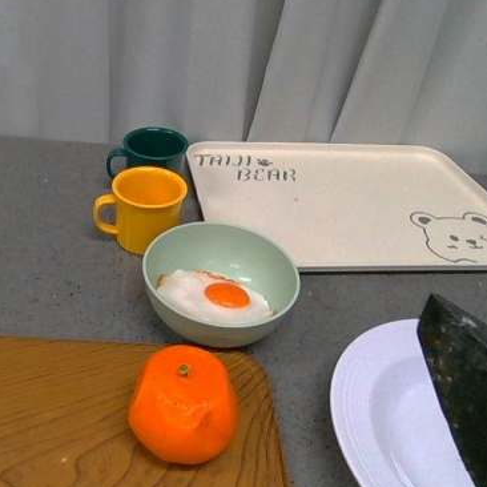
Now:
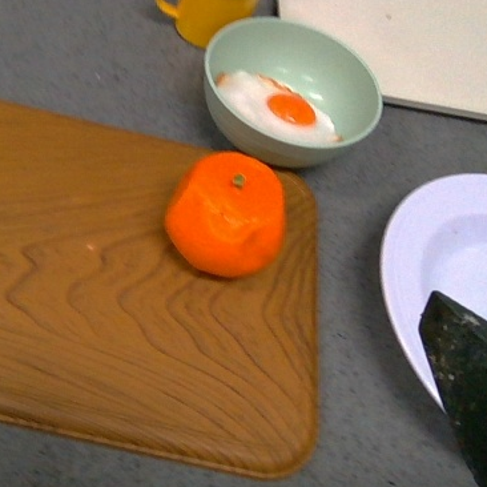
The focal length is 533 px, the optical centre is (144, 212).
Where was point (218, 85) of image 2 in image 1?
[159, 287]
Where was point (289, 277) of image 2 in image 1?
[255, 452]
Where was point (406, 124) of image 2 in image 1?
[332, 287]
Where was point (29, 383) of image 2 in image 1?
out of view
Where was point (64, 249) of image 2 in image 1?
[40, 466]
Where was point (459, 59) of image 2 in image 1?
[363, 223]
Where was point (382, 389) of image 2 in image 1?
out of view
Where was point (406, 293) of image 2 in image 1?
[362, 446]
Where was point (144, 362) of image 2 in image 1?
out of view
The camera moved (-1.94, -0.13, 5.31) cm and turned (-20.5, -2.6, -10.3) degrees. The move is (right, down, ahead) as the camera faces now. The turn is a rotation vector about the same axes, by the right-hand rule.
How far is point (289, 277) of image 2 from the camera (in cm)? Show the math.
Same point in image 1: (255, 452)
Lens distortion: small
Corrected for the turn = (255, 452) rotated by (20.5, 2.6, 10.3) degrees = (244, 265)
Shift in x = 244 - 289 = -45 px
Pixels from centre = 244 - 144 = 100 px
Depth = (focal length × move right - pixels from centre × move ahead) / shift = (533 × (-1.94) - 100 × 5.31) / (-45) = (-1034.02 - 531) / (-45) = -1565.02 / (-45) = 34.8 cm
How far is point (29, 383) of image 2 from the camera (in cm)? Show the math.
Same point in image 1: out of view, so can't triangulate
Estimated depth ≈ 28.7 cm
